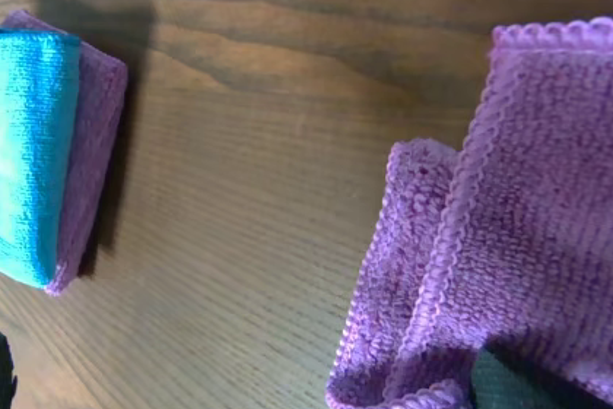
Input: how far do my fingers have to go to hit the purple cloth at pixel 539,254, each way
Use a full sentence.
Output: For the tool tip to get to the purple cloth at pixel 539,254, move it 5.8 cm to the right, 2.4 cm up and 0.7 cm forward.
